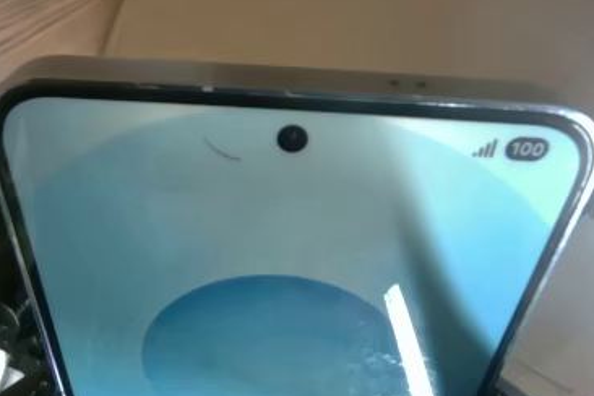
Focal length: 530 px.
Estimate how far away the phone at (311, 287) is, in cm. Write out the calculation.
Real size ≈ 7.2 cm
Endpoints: (25, 272), (532, 299)
Size in pixels = sqrt((532 - 25)^2 + (299 - 272)^2) = 508 px
Distance = focal length * real size / size in pixels = 530 * 7.2 / 508 = 7.5 cm
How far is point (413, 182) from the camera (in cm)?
6.6
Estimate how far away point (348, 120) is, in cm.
6.2
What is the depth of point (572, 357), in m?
2.604
